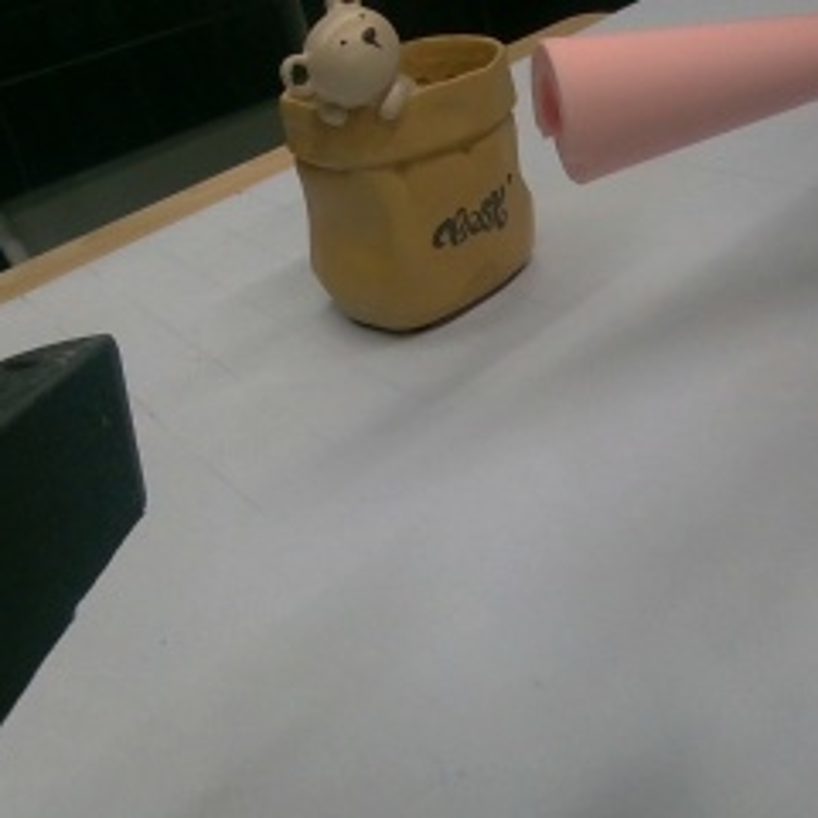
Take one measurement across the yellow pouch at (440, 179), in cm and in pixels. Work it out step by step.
Actual size ≈ 7.3 cm
Edge pixels: (307, 208), (517, 164)
Size in the image = √((517 − 307)² + (208 − 164)²) = 215 px
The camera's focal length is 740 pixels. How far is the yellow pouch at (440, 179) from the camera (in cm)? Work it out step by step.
Distance = focal length × actual size ÷ size in the image = 740 × 7.3 ÷ 215 = 25.1 cm
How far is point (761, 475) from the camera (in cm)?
18.3
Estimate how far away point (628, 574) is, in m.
0.168
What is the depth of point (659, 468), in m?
0.191
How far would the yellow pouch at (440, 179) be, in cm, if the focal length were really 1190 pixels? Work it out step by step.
Distance = focal length × actual size ÷ size in the image = 1190 × 7.3 ÷ 215 = 40.4 cm
